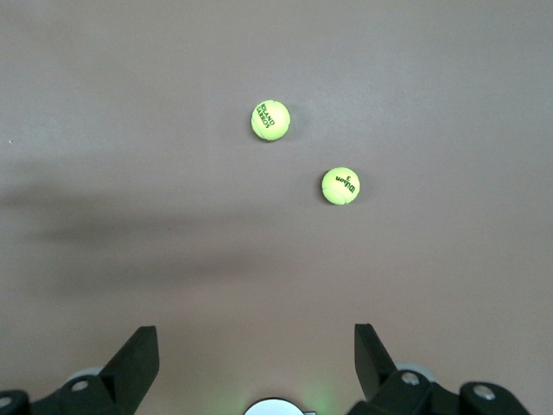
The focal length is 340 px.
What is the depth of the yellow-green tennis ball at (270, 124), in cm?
57.0
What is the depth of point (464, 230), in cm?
65.6
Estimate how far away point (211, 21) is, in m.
0.59
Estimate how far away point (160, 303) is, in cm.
68.0
